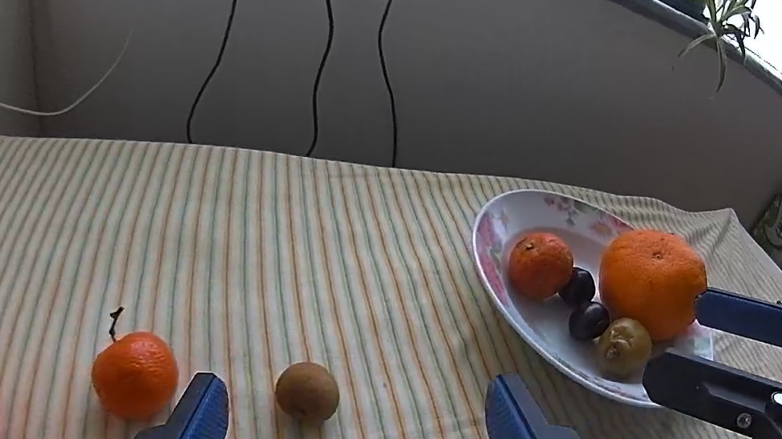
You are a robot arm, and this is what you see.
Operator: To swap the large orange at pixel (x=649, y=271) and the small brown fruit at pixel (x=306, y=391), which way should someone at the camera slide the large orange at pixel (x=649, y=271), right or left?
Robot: left
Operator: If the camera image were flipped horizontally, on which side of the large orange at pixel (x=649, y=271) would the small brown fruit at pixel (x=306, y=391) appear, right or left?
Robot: right
